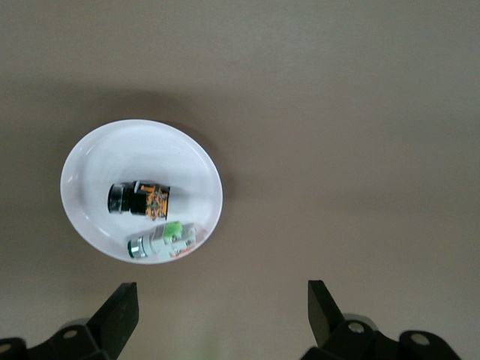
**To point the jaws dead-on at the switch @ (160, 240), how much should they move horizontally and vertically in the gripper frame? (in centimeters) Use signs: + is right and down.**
[-8, 3]

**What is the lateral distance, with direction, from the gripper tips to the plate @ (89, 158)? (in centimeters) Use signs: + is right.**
-16

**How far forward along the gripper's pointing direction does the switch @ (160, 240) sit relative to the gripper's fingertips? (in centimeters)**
17

